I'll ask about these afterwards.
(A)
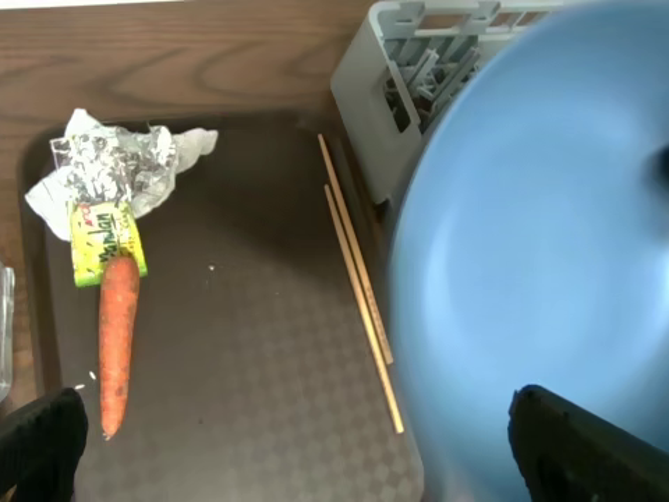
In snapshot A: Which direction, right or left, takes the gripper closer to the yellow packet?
left
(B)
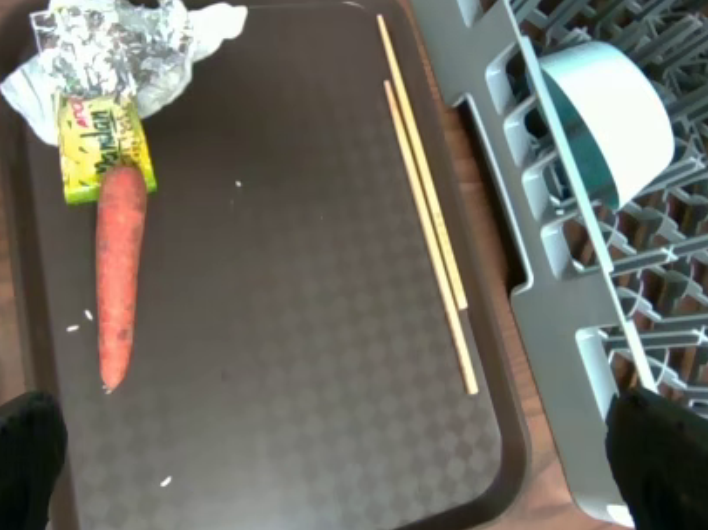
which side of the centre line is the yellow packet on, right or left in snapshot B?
left
